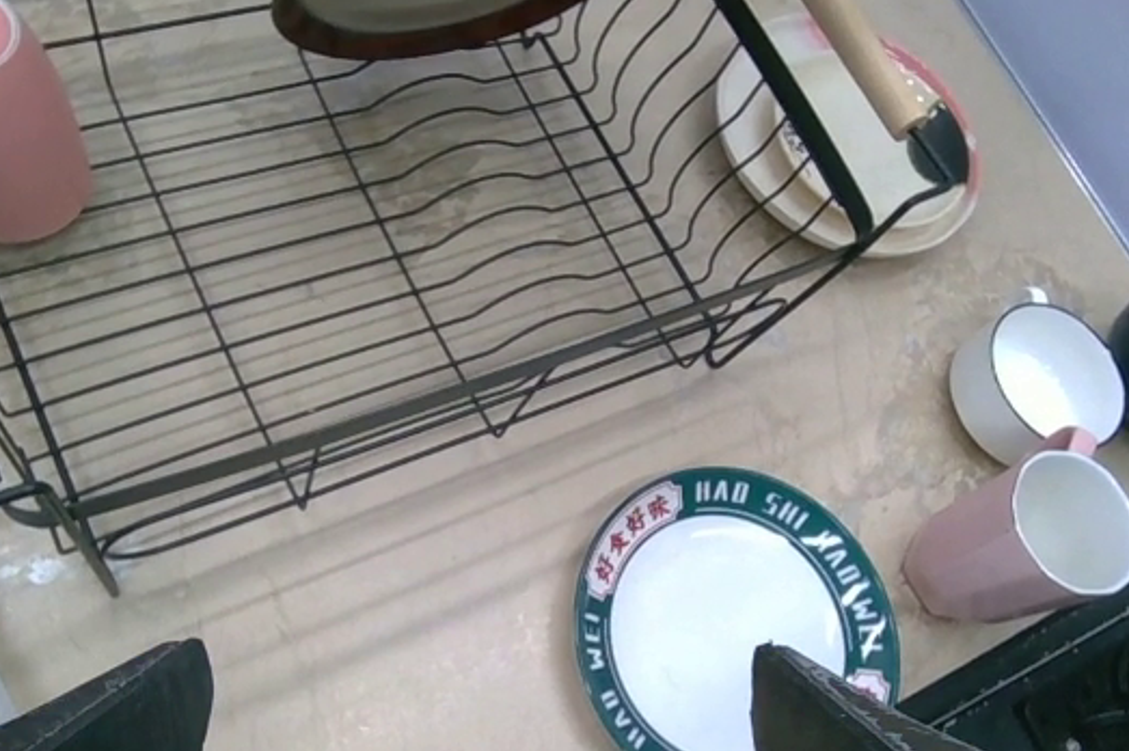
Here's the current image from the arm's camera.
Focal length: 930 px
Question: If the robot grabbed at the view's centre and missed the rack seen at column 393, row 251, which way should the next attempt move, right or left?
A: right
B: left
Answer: B

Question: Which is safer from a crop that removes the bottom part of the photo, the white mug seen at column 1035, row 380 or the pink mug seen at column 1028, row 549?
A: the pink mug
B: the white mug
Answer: B

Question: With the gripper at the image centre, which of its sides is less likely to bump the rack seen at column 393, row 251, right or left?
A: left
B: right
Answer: B

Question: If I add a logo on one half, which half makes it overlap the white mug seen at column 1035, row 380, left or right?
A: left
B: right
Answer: B

